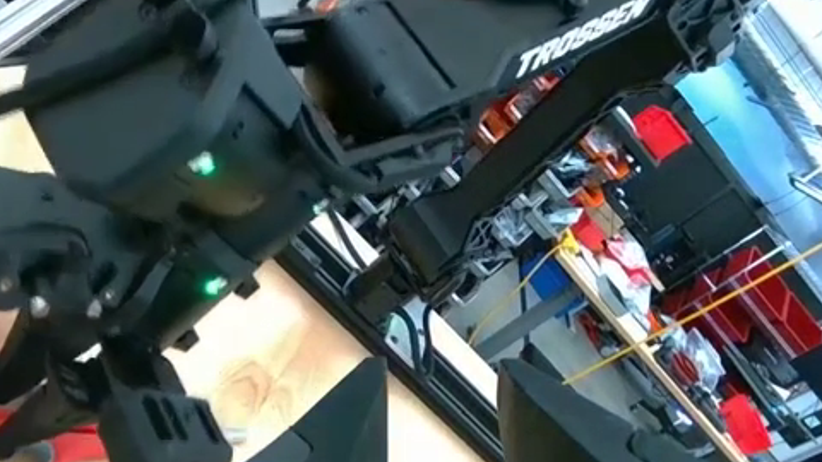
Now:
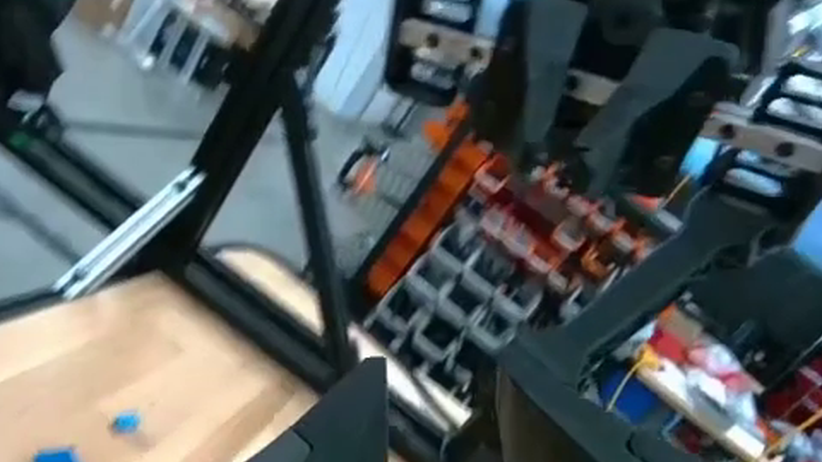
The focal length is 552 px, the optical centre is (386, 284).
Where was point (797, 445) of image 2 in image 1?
[674, 337]
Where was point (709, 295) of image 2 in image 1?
[642, 195]
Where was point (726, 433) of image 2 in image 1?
[618, 319]
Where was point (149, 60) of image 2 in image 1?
out of view
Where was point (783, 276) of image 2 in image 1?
[714, 187]
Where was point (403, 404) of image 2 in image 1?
[323, 242]
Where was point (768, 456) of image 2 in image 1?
[647, 342]
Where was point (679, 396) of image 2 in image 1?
[588, 281]
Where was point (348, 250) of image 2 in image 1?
hidden
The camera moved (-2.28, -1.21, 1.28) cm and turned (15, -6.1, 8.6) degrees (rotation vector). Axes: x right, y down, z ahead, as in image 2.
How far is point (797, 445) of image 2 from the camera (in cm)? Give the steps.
In image 1: (674, 337)
Lens distortion: small
Without the rotation = (674, 337) rotated by (-15, 6.1, -8.6) degrees = (789, 443)
Shift in x = 789 - 797 = -8 px, too small to triangulate
Depth ≈ 207.5 cm
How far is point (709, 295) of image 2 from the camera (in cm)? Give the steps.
In image 1: (642, 195)
Lens distortion: small
Without the rotation = (642, 195) rotated by (-15, 6.1, -8.6) degrees = (706, 296)
Shift in x = 706 - 709 = -3 px, too small to triangulate
Depth ≈ 423.5 cm
